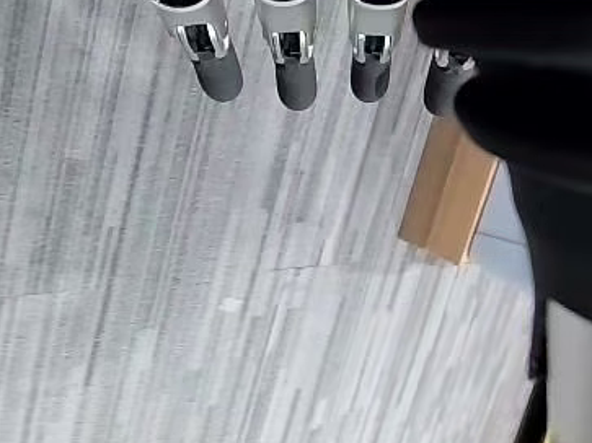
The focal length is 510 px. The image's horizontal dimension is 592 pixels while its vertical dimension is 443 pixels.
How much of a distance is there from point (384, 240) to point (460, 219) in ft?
0.513

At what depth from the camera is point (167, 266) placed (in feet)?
2.286

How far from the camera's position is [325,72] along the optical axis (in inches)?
30.03

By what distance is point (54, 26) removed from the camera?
1.656 feet

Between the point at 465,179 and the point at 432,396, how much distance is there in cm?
71.1

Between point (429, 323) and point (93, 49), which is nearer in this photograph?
point (93, 49)

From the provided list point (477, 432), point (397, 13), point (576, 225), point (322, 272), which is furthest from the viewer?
point (477, 432)

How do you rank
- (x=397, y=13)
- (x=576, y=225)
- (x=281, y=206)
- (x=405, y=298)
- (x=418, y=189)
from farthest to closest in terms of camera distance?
(x=405, y=298)
(x=418, y=189)
(x=281, y=206)
(x=397, y=13)
(x=576, y=225)

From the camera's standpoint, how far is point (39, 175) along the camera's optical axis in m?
0.551

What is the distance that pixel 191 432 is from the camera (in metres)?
0.838

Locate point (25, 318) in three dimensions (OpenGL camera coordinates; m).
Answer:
(-0.302, -0.108, -0.597)

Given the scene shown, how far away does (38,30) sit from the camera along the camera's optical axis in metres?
0.498

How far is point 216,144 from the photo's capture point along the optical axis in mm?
680

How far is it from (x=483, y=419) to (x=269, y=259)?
51.19 inches

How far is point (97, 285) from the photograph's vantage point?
0.640m

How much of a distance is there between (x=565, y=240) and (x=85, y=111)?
0.568 meters

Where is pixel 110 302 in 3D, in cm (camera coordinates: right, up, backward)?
(-23.2, -10.1, -66.0)

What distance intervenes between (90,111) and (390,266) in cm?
69.4

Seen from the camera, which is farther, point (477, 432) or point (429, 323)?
point (477, 432)

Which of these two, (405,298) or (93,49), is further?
(405,298)

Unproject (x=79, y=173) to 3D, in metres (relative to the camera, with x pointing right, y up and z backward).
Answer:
(-0.238, 0.054, -0.578)

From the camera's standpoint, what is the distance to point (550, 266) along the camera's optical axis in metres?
0.069

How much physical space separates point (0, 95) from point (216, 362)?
49.6 centimetres
